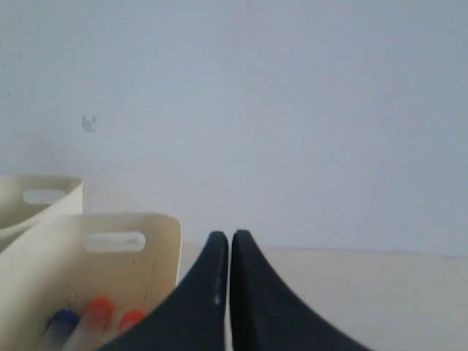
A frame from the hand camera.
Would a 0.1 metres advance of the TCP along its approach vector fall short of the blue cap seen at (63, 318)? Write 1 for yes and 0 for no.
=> 1
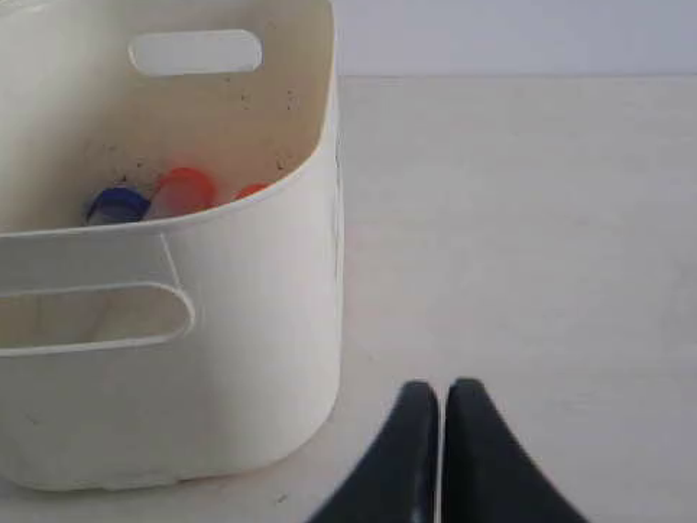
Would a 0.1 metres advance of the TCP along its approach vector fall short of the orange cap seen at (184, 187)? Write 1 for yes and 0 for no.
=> 1
